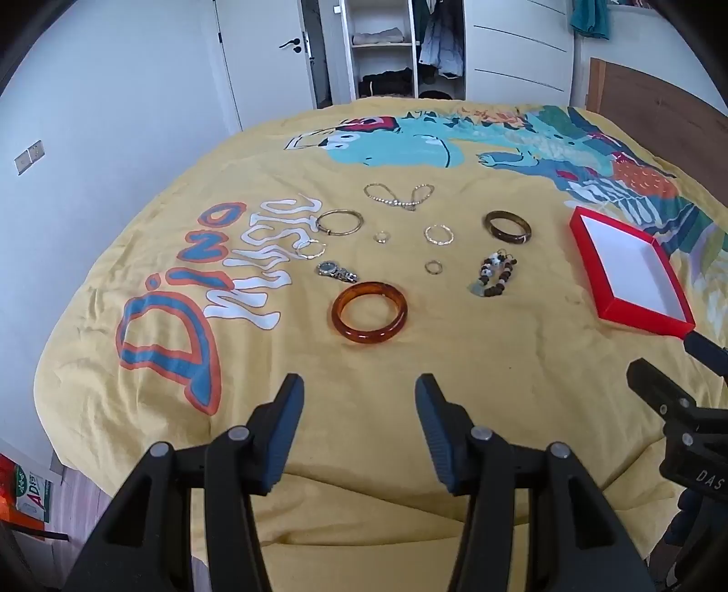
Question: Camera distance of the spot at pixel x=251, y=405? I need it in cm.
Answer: 21.8 cm

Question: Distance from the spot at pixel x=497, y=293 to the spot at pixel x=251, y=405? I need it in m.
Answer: 0.271 m

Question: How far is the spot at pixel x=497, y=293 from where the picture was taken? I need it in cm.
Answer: 28.2 cm

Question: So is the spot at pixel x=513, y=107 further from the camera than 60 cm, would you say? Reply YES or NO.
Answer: YES

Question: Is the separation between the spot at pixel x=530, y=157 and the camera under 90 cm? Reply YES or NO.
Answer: YES

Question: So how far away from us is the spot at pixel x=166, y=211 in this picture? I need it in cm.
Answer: 53.0 cm

